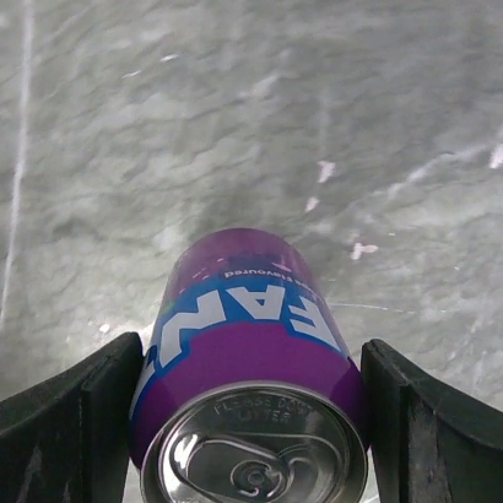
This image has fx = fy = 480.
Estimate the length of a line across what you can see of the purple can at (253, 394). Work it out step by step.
Physical span ≈ 5.7 cm
Edge pixels: (135, 394), (364, 394)
Span in pixels = 364 - 135 = 229 px
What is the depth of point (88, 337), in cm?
24.0
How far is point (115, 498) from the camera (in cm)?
11.6
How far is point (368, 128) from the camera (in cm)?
20.6
